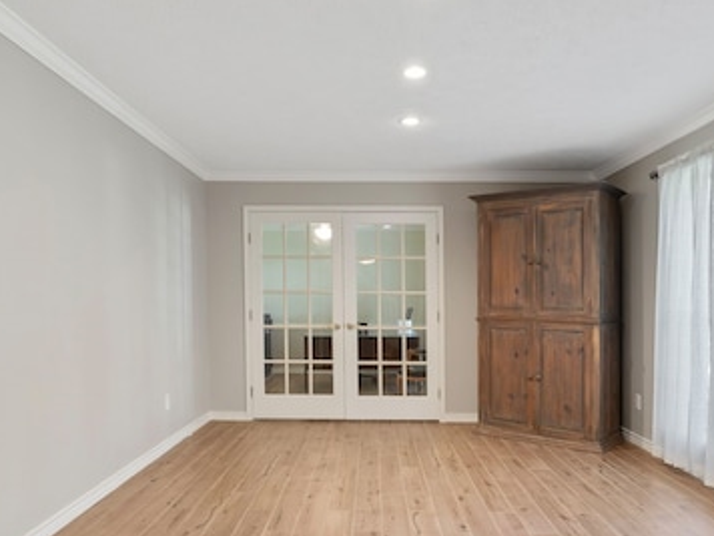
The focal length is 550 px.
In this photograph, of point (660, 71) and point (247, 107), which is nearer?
point (660, 71)

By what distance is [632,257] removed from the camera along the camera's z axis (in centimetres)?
449

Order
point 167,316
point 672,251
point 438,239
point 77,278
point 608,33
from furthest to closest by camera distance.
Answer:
point 438,239 > point 167,316 > point 672,251 > point 77,278 > point 608,33

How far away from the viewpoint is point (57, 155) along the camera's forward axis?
3014 mm

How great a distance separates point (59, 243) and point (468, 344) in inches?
144

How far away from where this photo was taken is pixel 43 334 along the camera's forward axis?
2790 mm

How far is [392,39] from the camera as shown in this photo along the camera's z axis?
8.75ft

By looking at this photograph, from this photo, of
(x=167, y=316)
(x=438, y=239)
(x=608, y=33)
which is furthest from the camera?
(x=438, y=239)

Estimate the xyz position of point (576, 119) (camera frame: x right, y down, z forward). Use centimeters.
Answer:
(152, -101, 375)

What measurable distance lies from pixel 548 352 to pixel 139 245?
3.30 meters

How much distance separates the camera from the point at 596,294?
4.25 metres

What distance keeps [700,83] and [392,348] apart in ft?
11.0

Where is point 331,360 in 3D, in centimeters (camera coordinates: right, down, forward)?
(-23, 94, 540)

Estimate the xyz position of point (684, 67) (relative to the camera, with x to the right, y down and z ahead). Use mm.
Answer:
(1753, -1058, 2886)

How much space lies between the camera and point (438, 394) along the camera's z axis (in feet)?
17.3

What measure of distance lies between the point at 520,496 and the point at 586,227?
2236mm

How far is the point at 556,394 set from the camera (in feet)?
14.4

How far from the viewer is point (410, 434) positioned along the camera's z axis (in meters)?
4.78

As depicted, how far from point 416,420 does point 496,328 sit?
1265 mm

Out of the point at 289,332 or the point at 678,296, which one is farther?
the point at 289,332

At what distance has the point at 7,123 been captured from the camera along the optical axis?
8.63 feet

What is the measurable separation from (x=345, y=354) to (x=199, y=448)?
164 cm

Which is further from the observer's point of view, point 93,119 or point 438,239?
point 438,239
